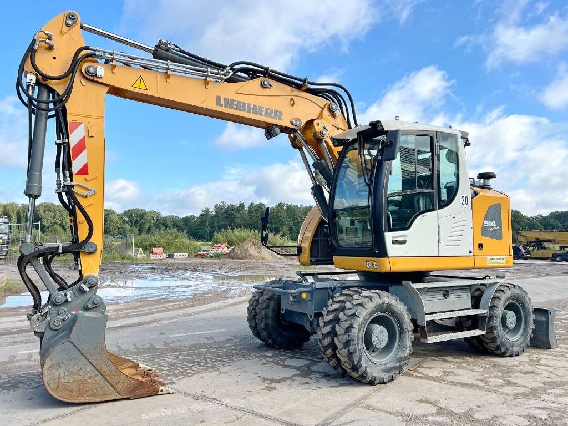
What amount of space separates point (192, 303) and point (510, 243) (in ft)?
26.4

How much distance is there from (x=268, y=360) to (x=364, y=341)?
4.87ft

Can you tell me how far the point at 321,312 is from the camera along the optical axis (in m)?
5.93

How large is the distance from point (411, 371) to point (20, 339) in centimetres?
612

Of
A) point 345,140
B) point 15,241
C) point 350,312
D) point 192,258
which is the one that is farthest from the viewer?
point 192,258

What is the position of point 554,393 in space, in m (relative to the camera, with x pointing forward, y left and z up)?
(4.86, -2.80, -1.87)

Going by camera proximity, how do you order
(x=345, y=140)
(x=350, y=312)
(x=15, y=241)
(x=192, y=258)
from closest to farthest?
(x=350, y=312)
(x=345, y=140)
(x=15, y=241)
(x=192, y=258)

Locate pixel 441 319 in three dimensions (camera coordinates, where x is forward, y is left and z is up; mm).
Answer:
(6227, -2086, -1409)

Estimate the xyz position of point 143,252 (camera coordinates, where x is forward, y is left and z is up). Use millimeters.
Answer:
(37000, 11039, -3082)

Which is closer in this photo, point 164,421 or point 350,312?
point 164,421

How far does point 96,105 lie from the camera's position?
5180 mm

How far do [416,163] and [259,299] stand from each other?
296cm

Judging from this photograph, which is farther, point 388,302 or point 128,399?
point 388,302

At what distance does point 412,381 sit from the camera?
531 cm

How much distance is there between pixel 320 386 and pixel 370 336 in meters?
0.81

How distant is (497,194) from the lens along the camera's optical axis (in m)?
6.78

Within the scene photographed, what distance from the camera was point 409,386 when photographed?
5.10m

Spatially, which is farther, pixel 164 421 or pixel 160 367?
pixel 160 367

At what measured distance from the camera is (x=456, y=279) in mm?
7027

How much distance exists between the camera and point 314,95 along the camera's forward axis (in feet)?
23.1

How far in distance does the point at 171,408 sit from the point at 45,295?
10.3 m

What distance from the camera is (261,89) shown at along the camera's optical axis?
643 cm

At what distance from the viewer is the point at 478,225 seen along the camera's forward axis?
252 inches
